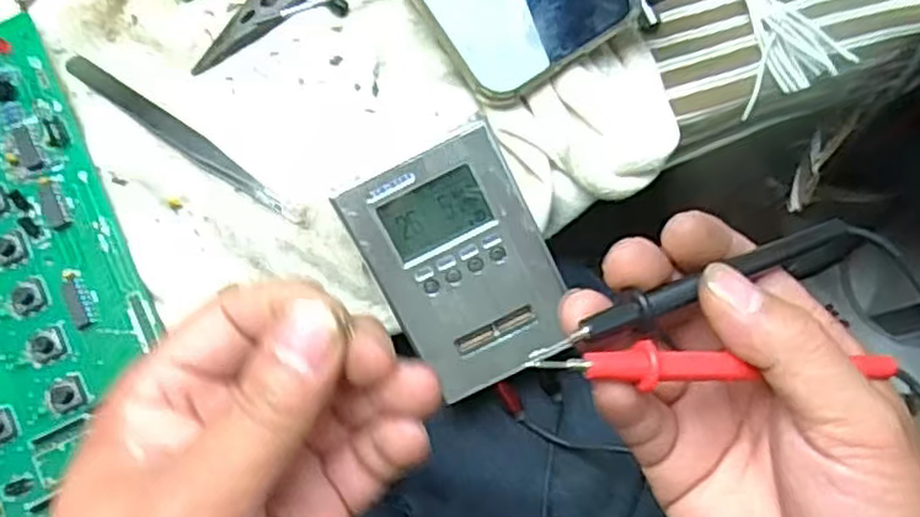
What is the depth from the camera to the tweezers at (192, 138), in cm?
33.4
